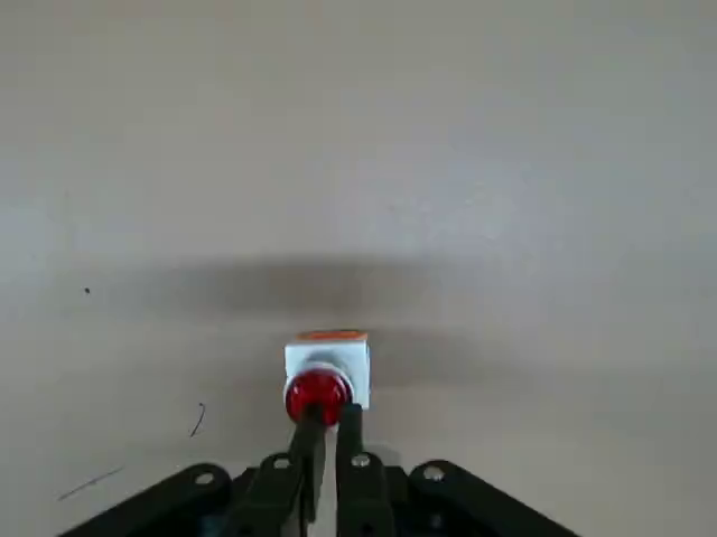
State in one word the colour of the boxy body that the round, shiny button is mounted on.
White
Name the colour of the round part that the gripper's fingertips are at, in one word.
Red
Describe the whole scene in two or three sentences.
A black two-fingered gripper reaches in from the bottom edge toward a small white box-like object with a shiny red round button and an orange strip along its top. The object is in front of a plain, pale surface with soft shadows. A few dark marks are visible on the left side of the surface.
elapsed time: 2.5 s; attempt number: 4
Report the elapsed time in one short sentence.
The elapsed time is 2.5 s.
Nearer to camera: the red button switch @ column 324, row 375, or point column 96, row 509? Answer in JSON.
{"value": "red button switch @ column 324, row 375"}
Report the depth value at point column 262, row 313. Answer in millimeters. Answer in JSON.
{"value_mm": 245}
